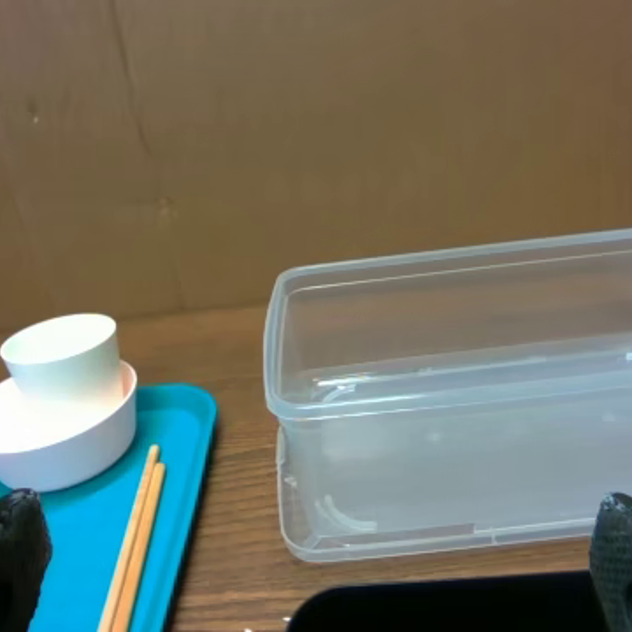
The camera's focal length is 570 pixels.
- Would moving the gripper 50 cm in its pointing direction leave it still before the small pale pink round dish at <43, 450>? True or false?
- false
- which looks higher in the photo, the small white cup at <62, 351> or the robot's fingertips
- In the photo, the small white cup at <62, 351> appears higher than the robot's fingertips.
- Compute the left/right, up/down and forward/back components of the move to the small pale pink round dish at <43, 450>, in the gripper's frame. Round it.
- Move 17 cm left, 15 cm down and 21 cm forward.
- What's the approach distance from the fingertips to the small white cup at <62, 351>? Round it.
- Approx. 28 cm.
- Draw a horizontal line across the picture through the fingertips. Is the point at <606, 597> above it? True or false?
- False.
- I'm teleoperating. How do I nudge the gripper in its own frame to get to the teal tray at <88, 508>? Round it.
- In the tool frame, the offset from the fingertips to the teal tray at <88, 508> is 15 cm left, 20 cm down and 21 cm forward.
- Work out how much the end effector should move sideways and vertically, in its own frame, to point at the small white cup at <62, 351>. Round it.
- The alignment correction needed for the small white cup at <62, 351> in the gripper's frame is 18 cm left and 12 cm down.
